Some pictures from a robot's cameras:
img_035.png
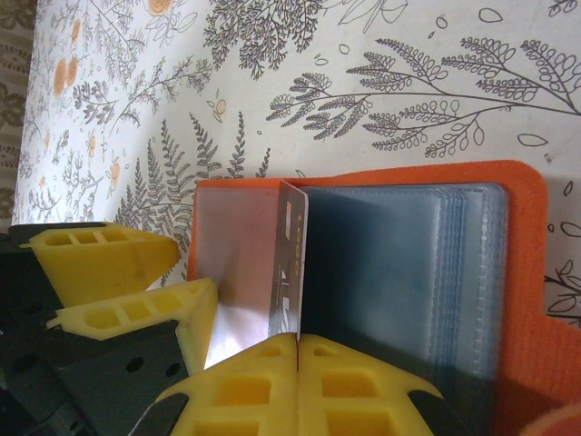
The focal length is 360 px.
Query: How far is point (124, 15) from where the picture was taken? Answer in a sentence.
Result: Point (124, 15) sits 26 cm from the camera.
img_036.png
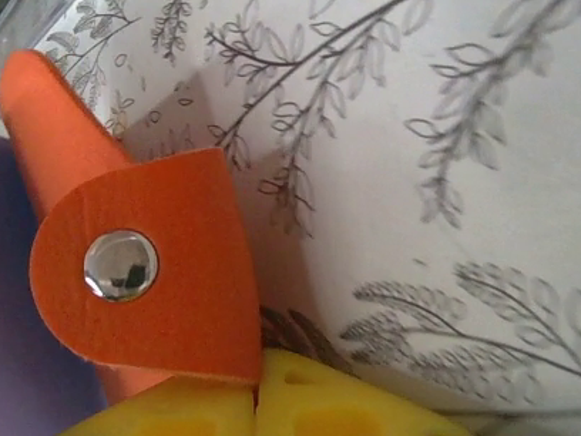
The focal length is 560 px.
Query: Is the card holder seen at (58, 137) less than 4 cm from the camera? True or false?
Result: False
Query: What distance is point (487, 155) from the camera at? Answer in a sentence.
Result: Point (487, 155) sits 7 cm from the camera.
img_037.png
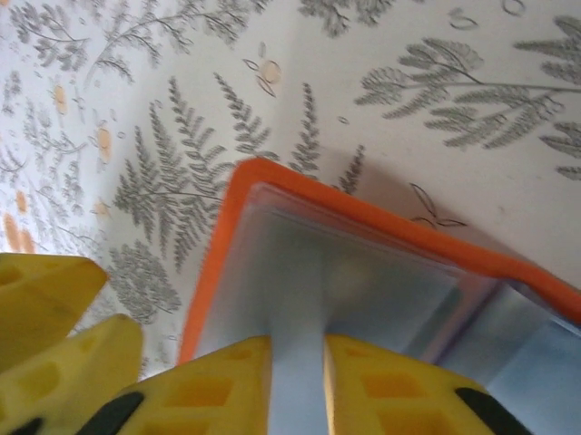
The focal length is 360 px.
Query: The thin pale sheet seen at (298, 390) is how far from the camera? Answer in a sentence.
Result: The camera's distance to the thin pale sheet seen at (298, 390) comes out to 11 cm.
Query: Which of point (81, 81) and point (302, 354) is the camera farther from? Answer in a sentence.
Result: Between point (81, 81) and point (302, 354), the object deeper in the scene is point (81, 81).
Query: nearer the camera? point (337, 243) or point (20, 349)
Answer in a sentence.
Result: The nearer to the camera, of point (337, 243) and point (20, 349), is point (337, 243).
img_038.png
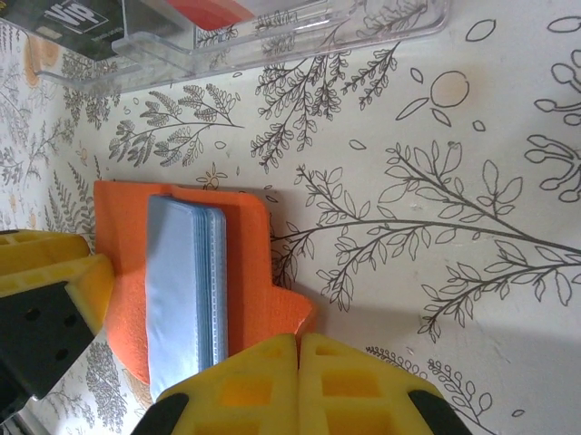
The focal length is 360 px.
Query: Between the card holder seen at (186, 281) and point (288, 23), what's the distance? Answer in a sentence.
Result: The vector from the card holder seen at (186, 281) to point (288, 23) has a length of 9 cm.
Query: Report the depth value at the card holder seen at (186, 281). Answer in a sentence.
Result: The camera's distance to the card holder seen at (186, 281) comes out to 12 cm.
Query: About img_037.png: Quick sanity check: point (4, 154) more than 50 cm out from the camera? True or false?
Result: False
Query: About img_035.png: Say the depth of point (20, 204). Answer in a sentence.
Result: The camera is separated from point (20, 204) by 45 cm.
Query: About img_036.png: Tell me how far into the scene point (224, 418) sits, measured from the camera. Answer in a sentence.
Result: Point (224, 418) sits 7 cm from the camera.
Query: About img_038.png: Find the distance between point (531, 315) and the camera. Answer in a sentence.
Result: The range from the camera to point (531, 315) is 8 cm.
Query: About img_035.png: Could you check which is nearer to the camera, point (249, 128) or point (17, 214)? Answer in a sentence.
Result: Checking point (249, 128) against point (17, 214), the one with less depth is point (249, 128).
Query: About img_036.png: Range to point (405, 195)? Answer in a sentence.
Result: The distance from the camera to point (405, 195) is 8 cm.
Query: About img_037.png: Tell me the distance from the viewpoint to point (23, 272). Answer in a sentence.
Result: The picture puts point (23, 272) at a depth of 13 cm.
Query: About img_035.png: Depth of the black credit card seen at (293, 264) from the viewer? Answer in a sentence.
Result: The black credit card seen at (293, 264) appears at a camera distance of 10 cm.
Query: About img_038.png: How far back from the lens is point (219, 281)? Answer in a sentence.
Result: From where the picture was taken, point (219, 281) is about 12 cm away.
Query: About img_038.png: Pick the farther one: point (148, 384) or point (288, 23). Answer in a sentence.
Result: Between point (148, 384) and point (288, 23), the object deeper in the scene is point (148, 384).
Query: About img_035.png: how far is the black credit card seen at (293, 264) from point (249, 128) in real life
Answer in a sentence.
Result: A string stretched from point (249, 128) to the black credit card seen at (293, 264) would measure 8 cm.
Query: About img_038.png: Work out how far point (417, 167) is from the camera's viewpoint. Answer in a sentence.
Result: Along the camera's viewing axis, point (417, 167) is 9 cm out.
